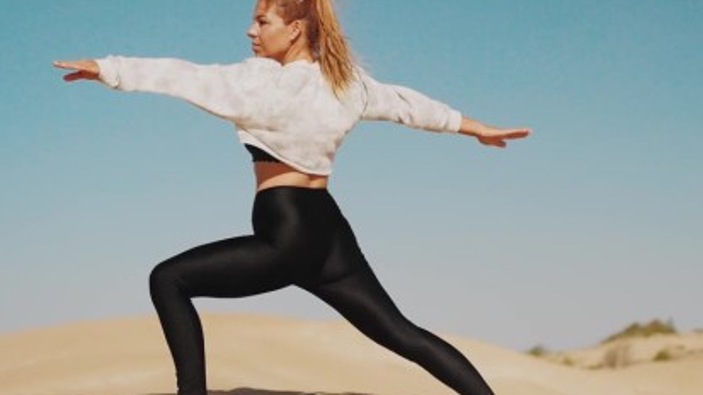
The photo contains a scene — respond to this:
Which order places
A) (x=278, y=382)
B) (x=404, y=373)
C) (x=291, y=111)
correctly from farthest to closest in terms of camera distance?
(x=404, y=373) → (x=278, y=382) → (x=291, y=111)

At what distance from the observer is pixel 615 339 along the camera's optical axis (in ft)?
68.1

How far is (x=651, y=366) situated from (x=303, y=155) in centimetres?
832

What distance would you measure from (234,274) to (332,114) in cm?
90

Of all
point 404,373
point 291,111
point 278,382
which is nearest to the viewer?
point 291,111

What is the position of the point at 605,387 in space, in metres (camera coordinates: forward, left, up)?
(11.42, -2.45, -1.84)

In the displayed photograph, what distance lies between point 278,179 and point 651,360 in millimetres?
13753

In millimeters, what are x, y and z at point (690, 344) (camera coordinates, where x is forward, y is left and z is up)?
(18979, -5470, -2379)

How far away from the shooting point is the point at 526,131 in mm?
6585

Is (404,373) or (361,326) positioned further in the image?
(404,373)

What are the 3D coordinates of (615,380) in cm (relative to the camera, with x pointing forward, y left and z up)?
(1189, -266, -185)

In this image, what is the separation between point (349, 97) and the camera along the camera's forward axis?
5890 millimetres

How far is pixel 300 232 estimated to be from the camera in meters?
5.74

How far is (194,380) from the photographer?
5.83m

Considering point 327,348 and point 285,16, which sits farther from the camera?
point 327,348

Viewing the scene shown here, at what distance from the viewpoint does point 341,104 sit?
5833 mm

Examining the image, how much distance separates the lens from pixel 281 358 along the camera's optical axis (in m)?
10.9

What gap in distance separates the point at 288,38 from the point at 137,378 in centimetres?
444

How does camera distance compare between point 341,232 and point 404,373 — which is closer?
point 341,232

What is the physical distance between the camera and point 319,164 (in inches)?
228

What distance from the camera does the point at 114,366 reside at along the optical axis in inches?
390

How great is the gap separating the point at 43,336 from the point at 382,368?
370 centimetres

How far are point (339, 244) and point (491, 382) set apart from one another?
558cm
